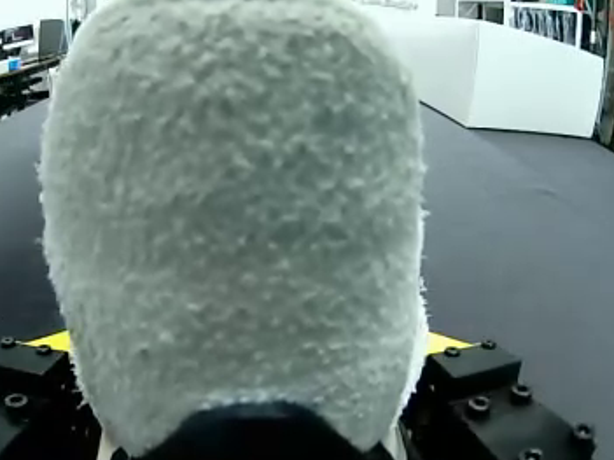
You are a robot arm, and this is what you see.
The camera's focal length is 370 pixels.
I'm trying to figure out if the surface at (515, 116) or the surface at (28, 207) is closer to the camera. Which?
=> surface at (28, 207)
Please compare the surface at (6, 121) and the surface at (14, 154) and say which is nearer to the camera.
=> surface at (14, 154)
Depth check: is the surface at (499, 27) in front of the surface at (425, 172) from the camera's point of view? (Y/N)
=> N
